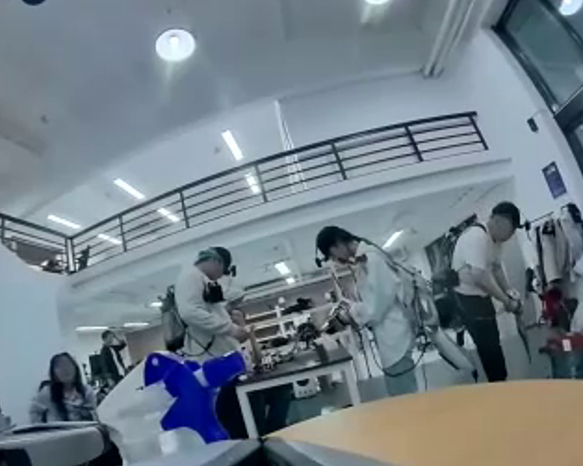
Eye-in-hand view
i need the depth for the spot at pixel x=303, y=168
I need it in m. Format: JSON
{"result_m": 3.51}

Can you estimate how far the spot at pixel x=502, y=108 is from the spot at pixel x=58, y=129 (m)? Format: JSON
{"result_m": 5.54}

What distance is the spot at pixel x=90, y=453 from the camera at (m)? Format: JSON
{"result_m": 0.12}

Let me check the distance from the spot at pixel x=127, y=257 to the spot at pixel x=505, y=182. I need it in m. Format: JSON
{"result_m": 4.88}

